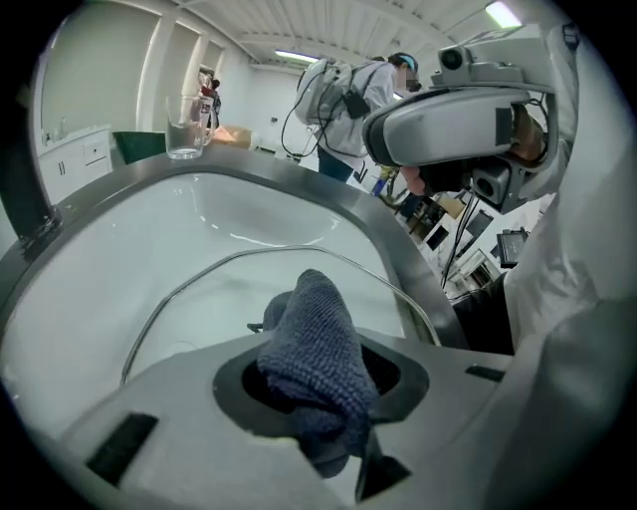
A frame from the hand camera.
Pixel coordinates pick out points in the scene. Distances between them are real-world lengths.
Between point (x=352, y=222) and point (x=442, y=236), the distance is 110.4 inches.
Between point (x=273, y=139) and point (x=267, y=167), the one lying at greater depth is point (x=273, y=139).
Of point (x=442, y=236) and point (x=218, y=215), the one in front from the camera's view is point (x=218, y=215).
